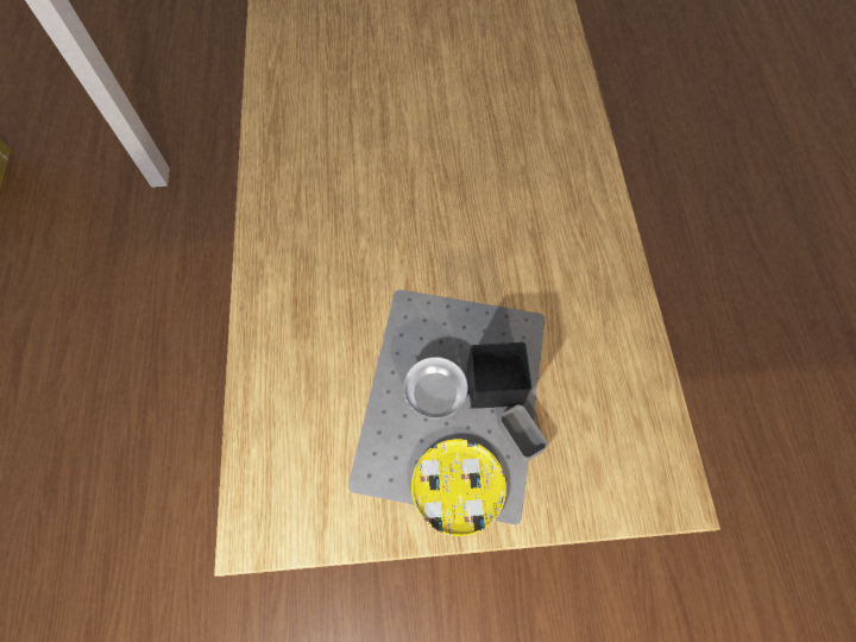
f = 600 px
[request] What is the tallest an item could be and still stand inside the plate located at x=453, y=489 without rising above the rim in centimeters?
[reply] 1.0cm
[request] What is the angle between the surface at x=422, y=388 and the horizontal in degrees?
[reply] 1°
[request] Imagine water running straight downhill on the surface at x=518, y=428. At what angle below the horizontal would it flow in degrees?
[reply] 0°
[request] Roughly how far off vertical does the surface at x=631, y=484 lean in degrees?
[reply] 90°
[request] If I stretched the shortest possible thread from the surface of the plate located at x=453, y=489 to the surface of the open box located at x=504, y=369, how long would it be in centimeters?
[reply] 6.1cm
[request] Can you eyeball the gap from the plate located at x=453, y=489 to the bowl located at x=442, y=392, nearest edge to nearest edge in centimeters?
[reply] 3.7cm
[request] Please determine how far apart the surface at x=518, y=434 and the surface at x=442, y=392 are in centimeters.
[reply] 15.0cm
